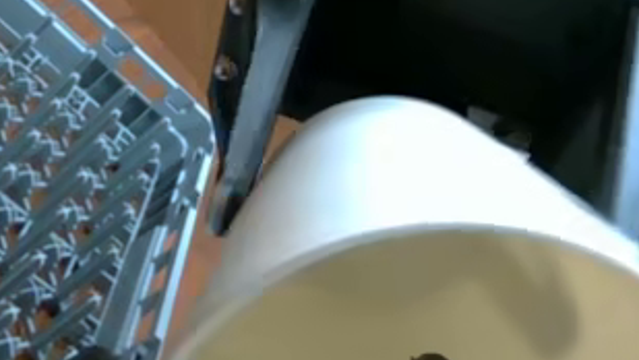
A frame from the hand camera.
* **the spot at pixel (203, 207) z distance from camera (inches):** 31
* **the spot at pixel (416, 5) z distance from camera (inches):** 7
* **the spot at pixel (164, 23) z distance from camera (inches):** 39
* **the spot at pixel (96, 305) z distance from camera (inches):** 23
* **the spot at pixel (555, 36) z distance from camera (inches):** 7
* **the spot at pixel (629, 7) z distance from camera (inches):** 6
